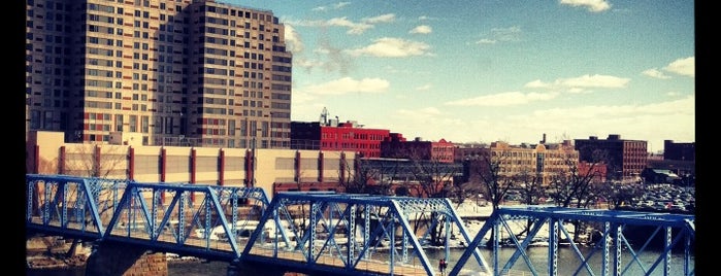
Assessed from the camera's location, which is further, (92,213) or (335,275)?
(92,213)

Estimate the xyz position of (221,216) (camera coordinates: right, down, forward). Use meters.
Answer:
(-7.58, 4.29, 48.59)

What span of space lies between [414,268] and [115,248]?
24.8 meters

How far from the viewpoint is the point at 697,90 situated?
3.23 meters

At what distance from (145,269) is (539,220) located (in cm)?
3216

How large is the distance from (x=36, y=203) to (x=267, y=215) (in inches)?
1542

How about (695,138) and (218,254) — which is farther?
(218,254)

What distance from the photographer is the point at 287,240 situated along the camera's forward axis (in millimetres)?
48906

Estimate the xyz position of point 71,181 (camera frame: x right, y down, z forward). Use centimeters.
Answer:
(-1984, 301, 6134)

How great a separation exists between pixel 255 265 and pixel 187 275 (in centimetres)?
1831

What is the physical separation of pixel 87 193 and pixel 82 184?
49.8 inches

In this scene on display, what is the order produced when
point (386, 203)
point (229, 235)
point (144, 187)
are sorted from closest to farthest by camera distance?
1. point (386, 203)
2. point (229, 235)
3. point (144, 187)

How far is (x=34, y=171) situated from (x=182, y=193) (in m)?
32.4

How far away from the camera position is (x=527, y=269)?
65.3 meters

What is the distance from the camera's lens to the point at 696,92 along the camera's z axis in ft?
10.6

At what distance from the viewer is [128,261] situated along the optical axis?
5662cm

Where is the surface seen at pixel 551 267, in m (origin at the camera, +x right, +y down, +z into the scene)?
(6.93, 4.70, 32.44)

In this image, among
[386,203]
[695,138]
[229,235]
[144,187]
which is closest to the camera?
[695,138]

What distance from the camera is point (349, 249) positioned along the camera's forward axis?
1609 inches

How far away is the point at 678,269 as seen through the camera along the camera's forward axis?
6794 cm

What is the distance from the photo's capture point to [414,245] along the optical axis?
36.7 metres

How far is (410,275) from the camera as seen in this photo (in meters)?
39.5

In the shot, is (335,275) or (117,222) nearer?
(335,275)
